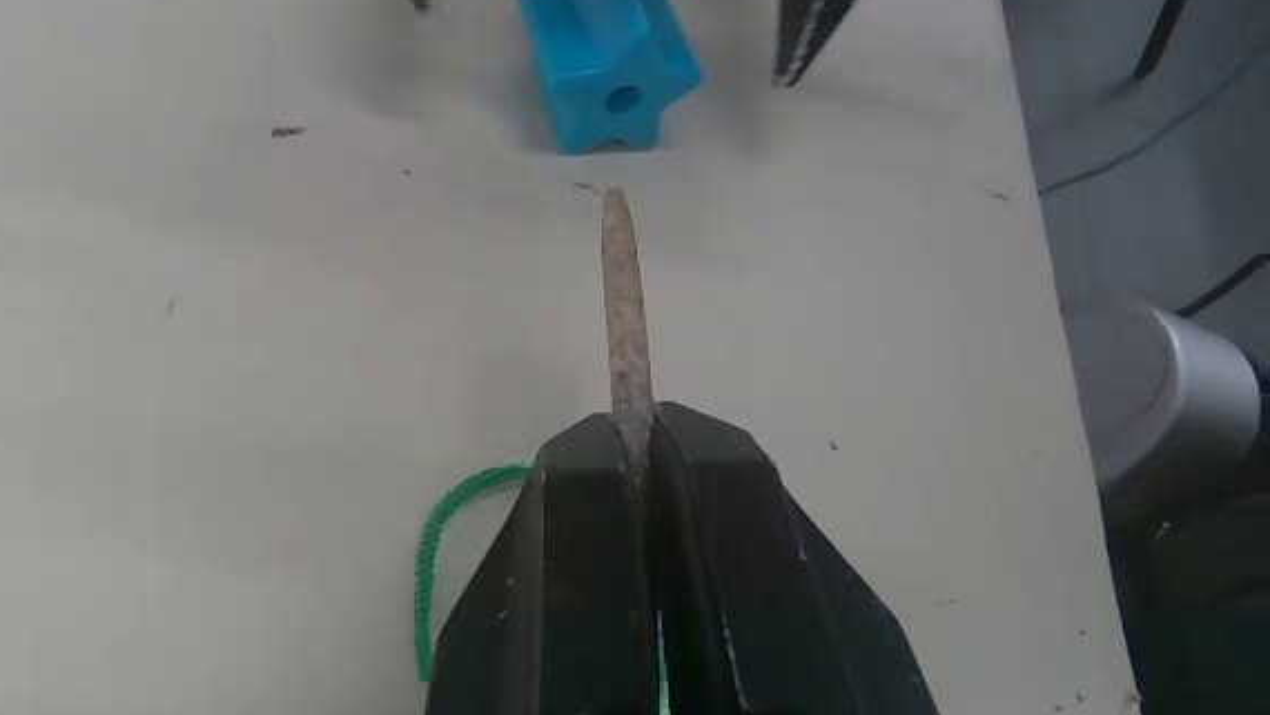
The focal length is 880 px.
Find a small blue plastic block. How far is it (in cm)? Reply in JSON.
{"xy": [613, 59], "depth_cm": 16.4}
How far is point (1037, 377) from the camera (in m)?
0.174
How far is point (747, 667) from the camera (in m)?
0.060
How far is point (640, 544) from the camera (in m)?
0.069
